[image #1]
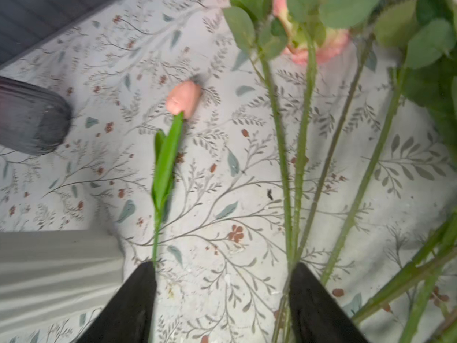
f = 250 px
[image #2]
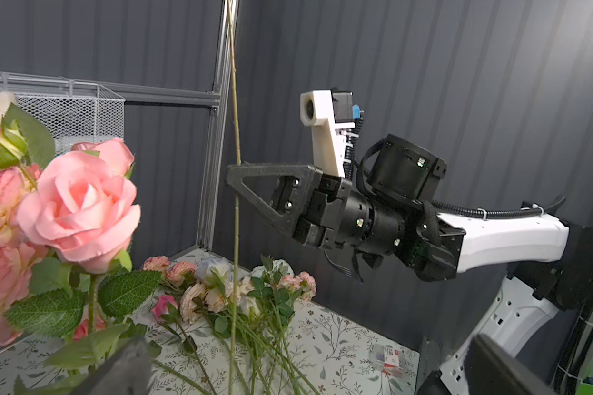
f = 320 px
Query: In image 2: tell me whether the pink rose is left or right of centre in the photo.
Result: left
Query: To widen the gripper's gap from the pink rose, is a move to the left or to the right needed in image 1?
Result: left
